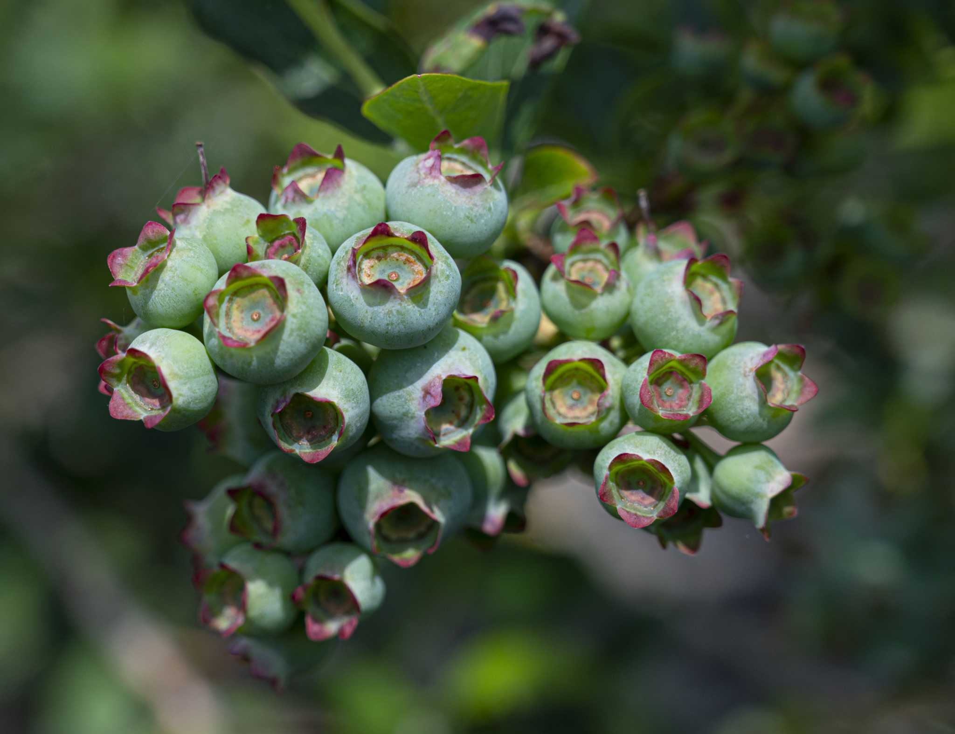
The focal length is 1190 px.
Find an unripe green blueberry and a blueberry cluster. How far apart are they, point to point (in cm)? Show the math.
Unripe green blueberry: at (402, 502), depth ≈ 10.2 cm
Blueberry cluster: at (423, 378), depth ≈ 9.7 cm
Difference in the image plane ≈ 1.1 cm
Depth difference = 10.2 - 9.7 = 0.5 cm
Straight-line distance = sqrt(difference in the image plane^2 + depth difference^2) = sqrt(1.1^2 + 0.5^2) = 1.2 cm
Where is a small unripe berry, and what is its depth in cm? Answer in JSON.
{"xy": [392, 285], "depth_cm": 9.2}
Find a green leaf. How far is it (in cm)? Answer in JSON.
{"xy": [439, 108], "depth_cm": 10.8}
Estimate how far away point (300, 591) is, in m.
0.106
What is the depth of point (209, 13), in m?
0.122
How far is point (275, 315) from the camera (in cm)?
9.0
